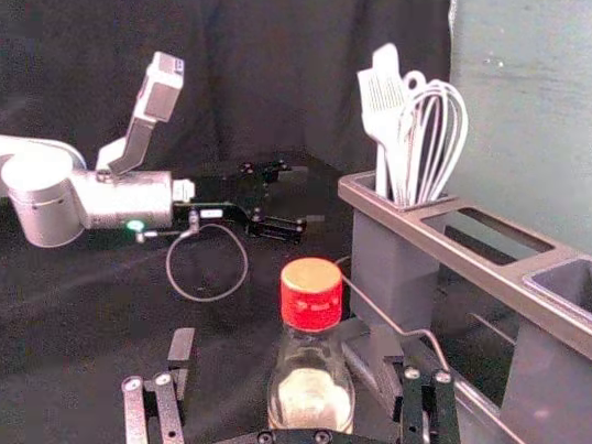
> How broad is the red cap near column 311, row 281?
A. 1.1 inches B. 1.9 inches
A
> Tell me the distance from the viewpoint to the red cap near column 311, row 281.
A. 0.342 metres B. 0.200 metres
B
